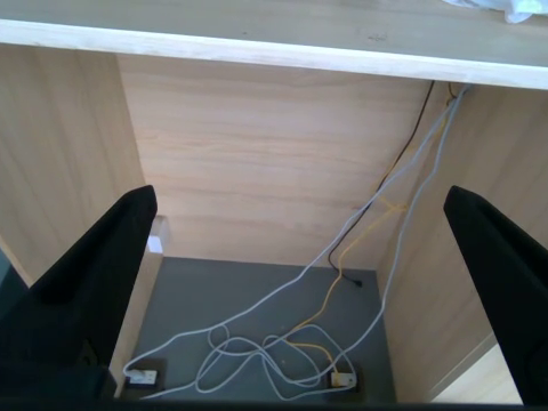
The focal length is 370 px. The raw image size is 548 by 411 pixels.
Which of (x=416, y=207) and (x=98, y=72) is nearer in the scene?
(x=98, y=72)

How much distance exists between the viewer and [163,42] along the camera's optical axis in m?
0.26

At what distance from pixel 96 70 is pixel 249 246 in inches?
27.70

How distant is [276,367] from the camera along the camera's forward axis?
3.608 feet

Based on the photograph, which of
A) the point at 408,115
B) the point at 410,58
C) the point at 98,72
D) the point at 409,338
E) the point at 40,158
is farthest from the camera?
the point at 409,338

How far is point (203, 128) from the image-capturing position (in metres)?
0.94

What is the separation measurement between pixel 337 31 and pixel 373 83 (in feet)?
1.96

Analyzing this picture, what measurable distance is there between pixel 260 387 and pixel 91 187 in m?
0.70

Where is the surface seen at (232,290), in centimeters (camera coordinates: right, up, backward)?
(-13.1, -27.9, -124.8)

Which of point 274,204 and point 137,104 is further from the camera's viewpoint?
point 274,204

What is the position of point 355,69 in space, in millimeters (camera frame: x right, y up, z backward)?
(56, 92, -263)

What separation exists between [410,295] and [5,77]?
38.30 inches

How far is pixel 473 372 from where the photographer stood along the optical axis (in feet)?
2.47

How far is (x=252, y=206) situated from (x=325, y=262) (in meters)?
0.35

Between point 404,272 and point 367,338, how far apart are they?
25.2cm

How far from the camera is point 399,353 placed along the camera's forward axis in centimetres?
107.7

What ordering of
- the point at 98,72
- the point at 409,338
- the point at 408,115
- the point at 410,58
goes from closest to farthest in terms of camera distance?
the point at 410,58 < the point at 98,72 < the point at 408,115 < the point at 409,338

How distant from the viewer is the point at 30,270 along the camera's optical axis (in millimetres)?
523

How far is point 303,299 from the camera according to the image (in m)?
1.24

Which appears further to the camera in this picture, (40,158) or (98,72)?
(98,72)

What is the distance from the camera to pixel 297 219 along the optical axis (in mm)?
1165

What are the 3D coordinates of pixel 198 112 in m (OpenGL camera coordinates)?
(-0.175, 0.216, -0.913)

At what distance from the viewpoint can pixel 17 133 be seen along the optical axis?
1.595 ft
